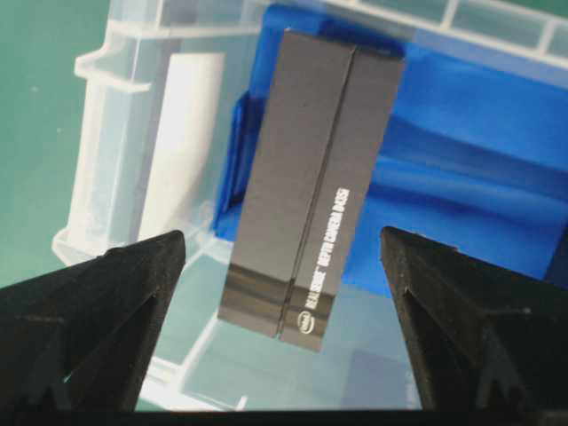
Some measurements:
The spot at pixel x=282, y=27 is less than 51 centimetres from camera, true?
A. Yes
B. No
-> A.
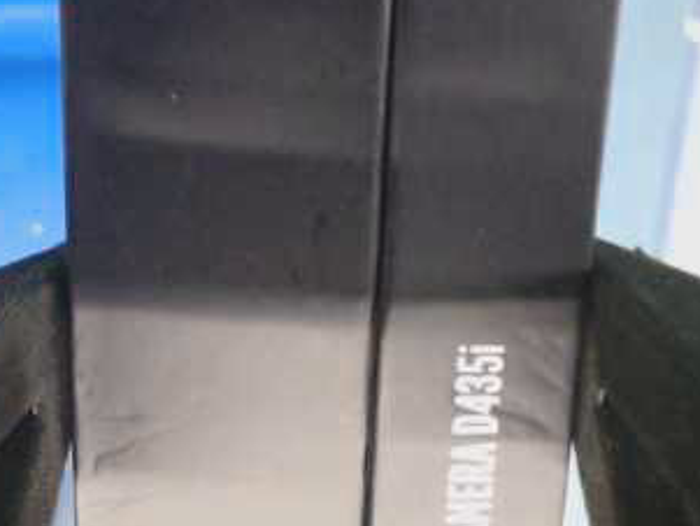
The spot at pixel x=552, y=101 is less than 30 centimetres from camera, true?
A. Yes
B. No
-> A.
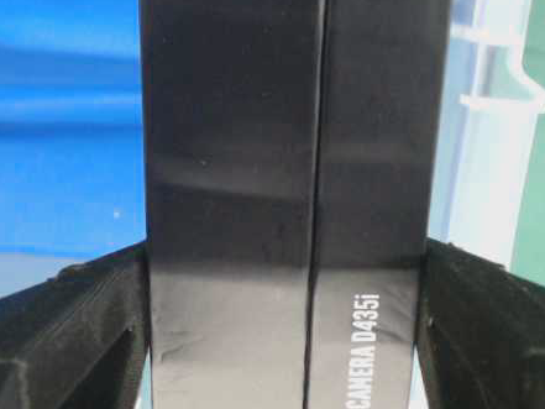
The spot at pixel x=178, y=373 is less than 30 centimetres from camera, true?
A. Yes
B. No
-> A.
